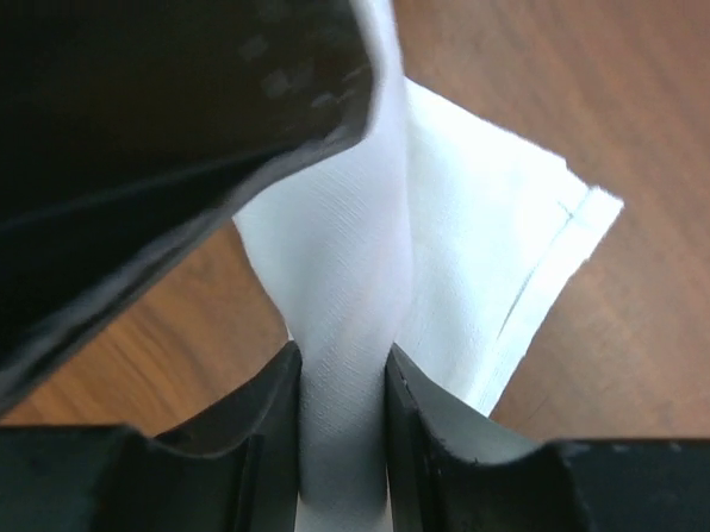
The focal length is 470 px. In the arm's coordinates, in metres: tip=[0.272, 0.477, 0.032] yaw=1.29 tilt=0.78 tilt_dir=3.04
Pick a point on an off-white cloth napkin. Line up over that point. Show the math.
Off-white cloth napkin: pixel (434, 238)
Spot straight below the gripper: (342, 349)
Offset right in the picture ≈ 0.028 m
Offset up in the picture ≈ 0.034 m
Picture right, in the arm's axes = (cos(yaw), sin(yaw)) = (cos(1.29), sin(1.29)) = (0.277, 0.961)
Picture up, in the arm's axes = (-sin(yaw), cos(yaw)) = (-0.961, 0.277)
Move = offset right × picture right + offset up × picture up = 0.028 × (0.277, 0.961) + 0.034 × (-0.961, 0.277) = (-0.025, 0.036) m
Target = tip + move = (0.272, 0.477) + (-0.025, 0.036) = (0.247, 0.513) m
Length of the move = √((-0.025)² + 0.036²) = 0.044 m
Lined up before moving (within 0.02 m)? 0.044 ≥ 0.02, so no
